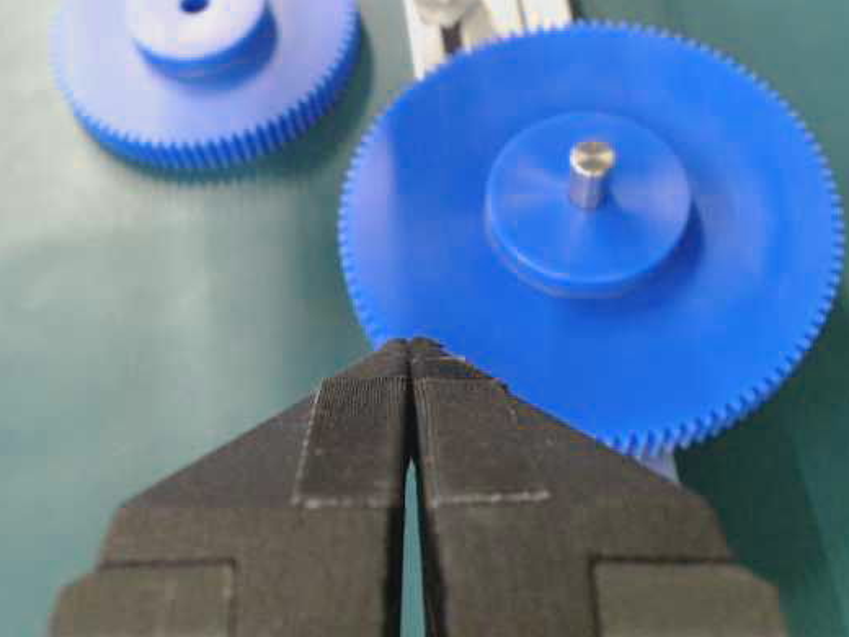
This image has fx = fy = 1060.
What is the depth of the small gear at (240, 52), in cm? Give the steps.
Actual size ≈ 11.8 cm
Opposite edges: (53, 52), (356, 52)
Size in pixels = 356 − 53 = 303 px
Distance from the camera = focal length × actual size ÷ size in pixels = 1060 × 11.8 ÷ 303 = 41.3 cm
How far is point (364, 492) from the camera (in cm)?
10.1
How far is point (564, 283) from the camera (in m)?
0.297
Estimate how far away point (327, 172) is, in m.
0.391
